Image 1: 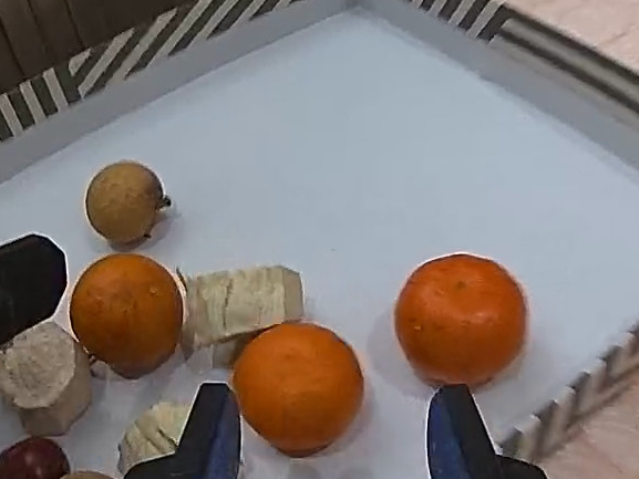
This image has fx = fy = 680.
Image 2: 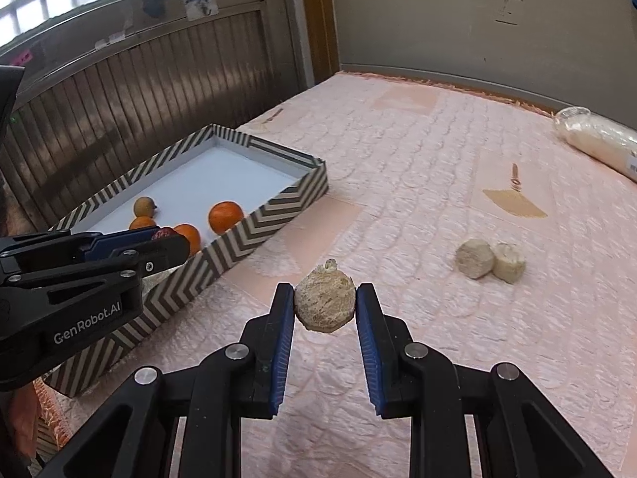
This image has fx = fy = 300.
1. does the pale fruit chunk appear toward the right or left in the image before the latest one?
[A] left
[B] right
A
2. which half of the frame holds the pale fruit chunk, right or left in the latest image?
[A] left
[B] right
B
